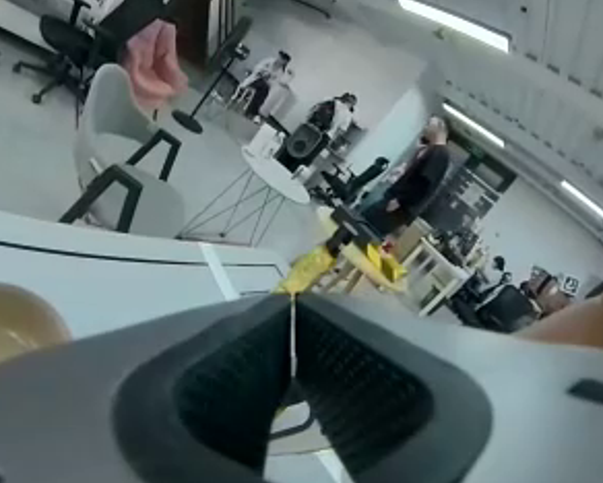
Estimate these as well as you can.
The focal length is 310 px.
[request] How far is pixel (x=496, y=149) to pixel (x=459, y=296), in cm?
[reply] roughly 214.8 cm
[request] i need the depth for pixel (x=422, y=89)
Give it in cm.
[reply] roughly 379.9 cm
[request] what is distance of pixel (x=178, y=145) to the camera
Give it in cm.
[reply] roughly 122.0 cm
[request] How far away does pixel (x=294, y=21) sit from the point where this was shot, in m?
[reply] roughly 4.253 m
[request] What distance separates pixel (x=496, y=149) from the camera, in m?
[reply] roughly 4.046 m
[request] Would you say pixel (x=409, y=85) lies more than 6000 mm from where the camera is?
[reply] nope
